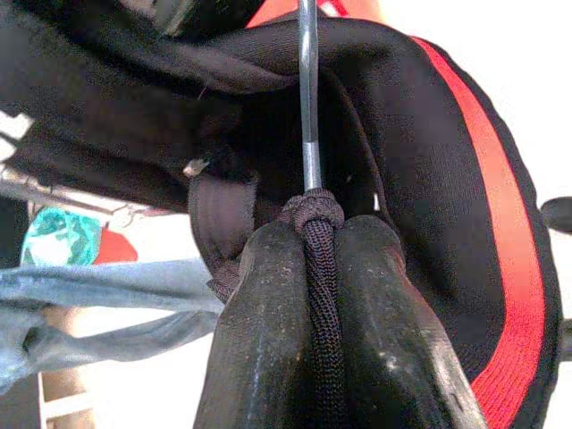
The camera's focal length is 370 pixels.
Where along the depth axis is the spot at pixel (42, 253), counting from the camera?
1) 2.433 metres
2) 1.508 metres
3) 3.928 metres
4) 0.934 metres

4

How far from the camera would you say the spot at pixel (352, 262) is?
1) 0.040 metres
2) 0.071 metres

2

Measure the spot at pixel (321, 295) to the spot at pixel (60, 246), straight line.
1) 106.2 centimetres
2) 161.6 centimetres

1

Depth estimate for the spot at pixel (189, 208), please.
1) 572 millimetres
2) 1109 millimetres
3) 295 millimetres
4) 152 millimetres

4

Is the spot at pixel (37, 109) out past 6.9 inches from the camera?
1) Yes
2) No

2

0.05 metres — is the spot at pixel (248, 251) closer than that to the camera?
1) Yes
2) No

2

